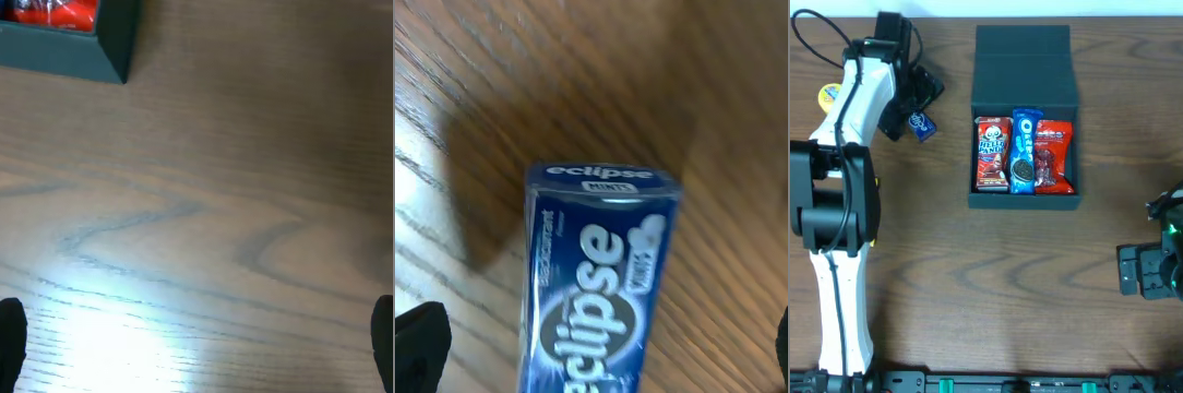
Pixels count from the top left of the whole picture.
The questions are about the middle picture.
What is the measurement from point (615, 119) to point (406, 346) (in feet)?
0.251

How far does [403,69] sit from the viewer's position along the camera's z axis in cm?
8.8

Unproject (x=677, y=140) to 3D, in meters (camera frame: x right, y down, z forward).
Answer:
(0.026, -0.017, 0.105)

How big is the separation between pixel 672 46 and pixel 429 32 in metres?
0.061

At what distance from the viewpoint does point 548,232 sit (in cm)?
8.4

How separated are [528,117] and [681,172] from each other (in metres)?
0.048

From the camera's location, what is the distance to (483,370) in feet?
0.416

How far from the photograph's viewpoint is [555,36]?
0.090m

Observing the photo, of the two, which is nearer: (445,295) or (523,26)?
(523,26)

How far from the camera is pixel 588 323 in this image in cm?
9.6

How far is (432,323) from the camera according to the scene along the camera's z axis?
0.096 meters

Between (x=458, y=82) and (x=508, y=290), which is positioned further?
(x=508, y=290)

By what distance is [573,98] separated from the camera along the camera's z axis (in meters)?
0.096

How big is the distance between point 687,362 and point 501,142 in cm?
11.2

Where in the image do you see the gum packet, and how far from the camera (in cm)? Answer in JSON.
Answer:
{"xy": [598, 284], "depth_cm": 9.1}

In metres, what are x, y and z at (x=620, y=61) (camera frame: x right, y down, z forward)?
(0.008, -0.036, 0.094)

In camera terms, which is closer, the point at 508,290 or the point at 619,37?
the point at 619,37

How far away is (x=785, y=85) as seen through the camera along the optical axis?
4.07 inches
